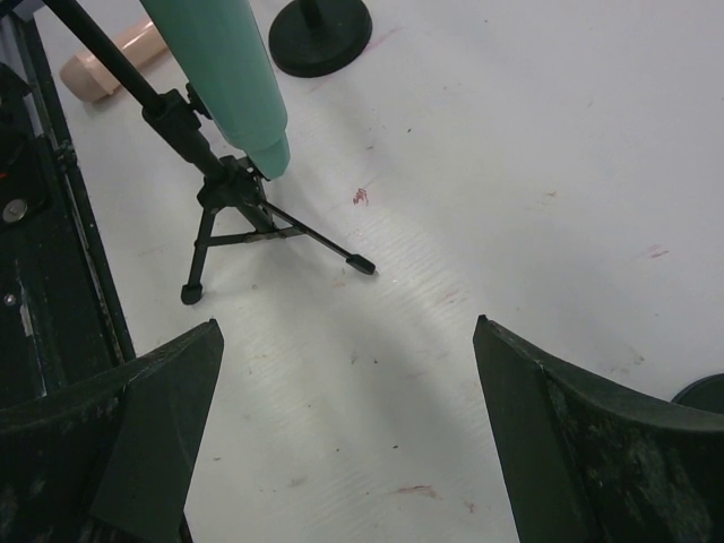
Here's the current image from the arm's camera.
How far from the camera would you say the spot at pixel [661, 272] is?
about 0.307 m
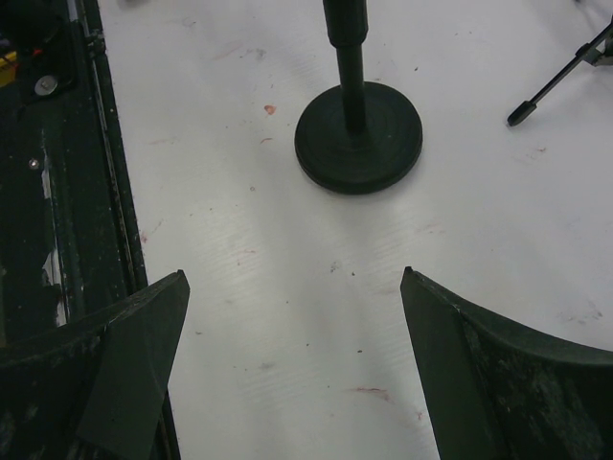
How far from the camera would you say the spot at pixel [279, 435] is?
about 0.278 m
